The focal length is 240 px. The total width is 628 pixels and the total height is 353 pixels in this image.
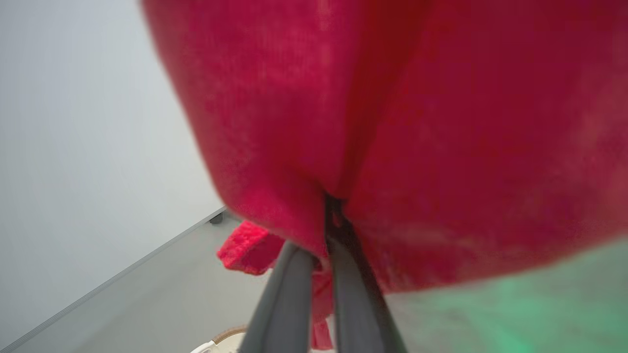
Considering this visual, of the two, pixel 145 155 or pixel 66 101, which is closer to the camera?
pixel 66 101

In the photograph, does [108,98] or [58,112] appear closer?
[58,112]

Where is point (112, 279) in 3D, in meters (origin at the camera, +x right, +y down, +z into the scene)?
(-0.500, 0.260, 0.577)

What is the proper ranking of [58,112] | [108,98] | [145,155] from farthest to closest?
[145,155]
[108,98]
[58,112]

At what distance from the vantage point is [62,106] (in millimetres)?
425

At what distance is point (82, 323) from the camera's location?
0.57 m

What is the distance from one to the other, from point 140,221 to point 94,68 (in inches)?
14.32

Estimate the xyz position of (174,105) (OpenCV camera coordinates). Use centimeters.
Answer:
(-35.2, -17.7, 60.4)

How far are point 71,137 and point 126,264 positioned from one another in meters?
0.34

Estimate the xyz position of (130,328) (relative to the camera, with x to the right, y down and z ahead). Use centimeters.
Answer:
(-44.5, 37.4, 56.3)

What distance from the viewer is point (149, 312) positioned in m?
0.60

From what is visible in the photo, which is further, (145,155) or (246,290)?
(246,290)

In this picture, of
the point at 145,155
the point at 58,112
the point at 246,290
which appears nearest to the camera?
the point at 58,112

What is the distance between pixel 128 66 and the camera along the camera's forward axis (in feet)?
1.64

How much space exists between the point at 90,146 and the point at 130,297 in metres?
0.43

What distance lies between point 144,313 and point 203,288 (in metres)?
0.15

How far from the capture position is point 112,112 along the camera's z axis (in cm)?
49.6

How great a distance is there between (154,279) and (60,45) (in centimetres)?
60.9

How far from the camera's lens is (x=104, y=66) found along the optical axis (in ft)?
1.52

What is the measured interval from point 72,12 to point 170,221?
1.669ft

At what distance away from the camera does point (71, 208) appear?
474 millimetres

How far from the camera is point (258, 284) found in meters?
0.67

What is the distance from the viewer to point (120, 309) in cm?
60.7
